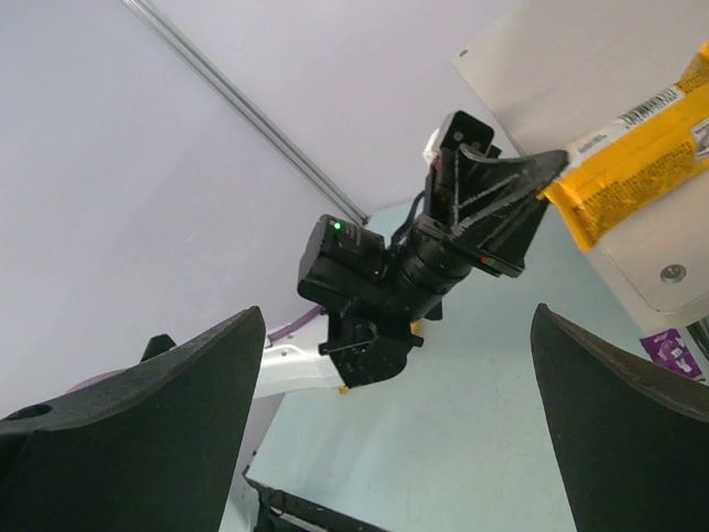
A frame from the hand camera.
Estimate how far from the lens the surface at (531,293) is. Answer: The camera sees the surface at (531,293) at a depth of 74.3 cm.
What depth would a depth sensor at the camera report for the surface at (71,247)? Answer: From where the picture was taken, the surface at (71,247) is about 89.4 cm away.
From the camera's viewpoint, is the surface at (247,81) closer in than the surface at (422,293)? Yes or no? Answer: No.
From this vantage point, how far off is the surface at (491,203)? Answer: The surface at (491,203) sits 30.8 cm from the camera.
